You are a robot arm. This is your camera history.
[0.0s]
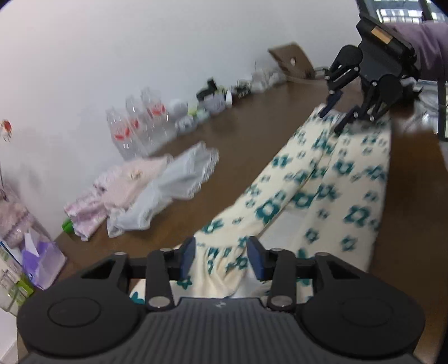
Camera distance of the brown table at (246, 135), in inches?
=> 19.3 in.
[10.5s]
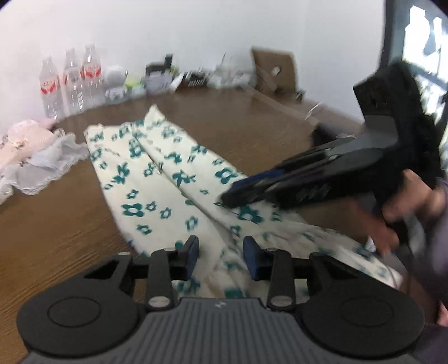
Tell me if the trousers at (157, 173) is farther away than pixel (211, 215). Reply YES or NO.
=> YES.
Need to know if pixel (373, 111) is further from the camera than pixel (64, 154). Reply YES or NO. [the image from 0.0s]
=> NO.
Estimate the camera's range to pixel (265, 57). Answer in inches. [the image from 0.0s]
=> 36.7 in.
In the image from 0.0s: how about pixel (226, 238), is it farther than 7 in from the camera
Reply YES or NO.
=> YES.
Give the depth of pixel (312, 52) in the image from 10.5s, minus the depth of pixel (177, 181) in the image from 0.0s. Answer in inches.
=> 23.0 in.
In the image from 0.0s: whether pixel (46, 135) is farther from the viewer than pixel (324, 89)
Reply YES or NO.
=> NO.
